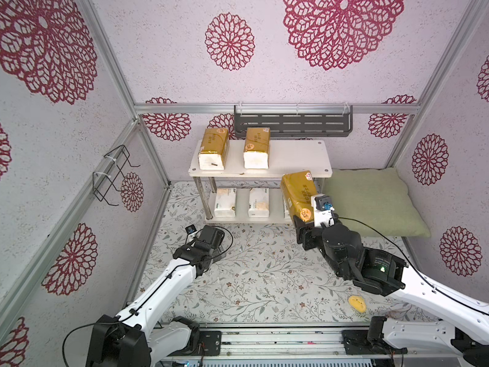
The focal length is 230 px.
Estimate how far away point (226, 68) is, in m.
0.85
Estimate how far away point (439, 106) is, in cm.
87.4
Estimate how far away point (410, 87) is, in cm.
91.7
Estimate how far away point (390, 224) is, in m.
0.94
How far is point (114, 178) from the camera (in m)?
0.80
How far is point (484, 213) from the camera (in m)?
0.70
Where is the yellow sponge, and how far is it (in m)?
(359, 304), 0.817 m
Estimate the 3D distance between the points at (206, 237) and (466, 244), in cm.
86.0
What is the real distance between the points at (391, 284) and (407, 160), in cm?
86.9
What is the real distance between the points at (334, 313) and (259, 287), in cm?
28.6
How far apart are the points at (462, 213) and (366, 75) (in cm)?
60.9
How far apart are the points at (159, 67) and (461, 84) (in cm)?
107.5
